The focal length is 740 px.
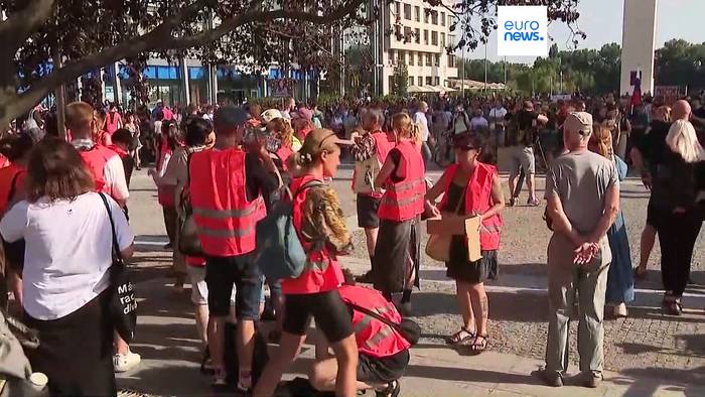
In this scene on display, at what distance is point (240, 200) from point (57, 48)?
3725 millimetres

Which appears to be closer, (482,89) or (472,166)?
(472,166)

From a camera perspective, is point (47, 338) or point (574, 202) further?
point (574, 202)

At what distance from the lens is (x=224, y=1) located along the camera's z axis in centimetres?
806

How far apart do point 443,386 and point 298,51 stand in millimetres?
5503

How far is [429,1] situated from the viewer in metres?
7.12

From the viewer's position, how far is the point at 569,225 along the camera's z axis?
468cm

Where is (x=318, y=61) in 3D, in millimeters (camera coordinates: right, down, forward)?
(-434, -1757, 9508)

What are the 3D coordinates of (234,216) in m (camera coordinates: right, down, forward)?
(-0.75, 0.11, 4.65)

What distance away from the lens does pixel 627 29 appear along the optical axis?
38.9 meters

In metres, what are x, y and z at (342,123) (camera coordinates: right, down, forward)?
(-0.33, -2.55, 25.12)

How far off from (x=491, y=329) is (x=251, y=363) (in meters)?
2.22

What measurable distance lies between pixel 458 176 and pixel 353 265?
300 cm

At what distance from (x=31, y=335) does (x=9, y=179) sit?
225 centimetres

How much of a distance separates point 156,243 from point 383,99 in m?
28.7

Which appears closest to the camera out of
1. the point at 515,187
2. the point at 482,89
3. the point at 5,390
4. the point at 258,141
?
the point at 5,390

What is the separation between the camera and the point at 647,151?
6918 mm

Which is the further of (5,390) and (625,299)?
(625,299)

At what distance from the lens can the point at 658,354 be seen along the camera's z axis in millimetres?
5473

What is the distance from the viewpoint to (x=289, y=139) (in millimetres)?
6547

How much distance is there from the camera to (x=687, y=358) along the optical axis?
17.6 ft

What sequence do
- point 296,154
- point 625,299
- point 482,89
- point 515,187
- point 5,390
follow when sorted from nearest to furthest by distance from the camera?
point 5,390 < point 296,154 < point 625,299 < point 515,187 < point 482,89

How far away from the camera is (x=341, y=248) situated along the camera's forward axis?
3951mm
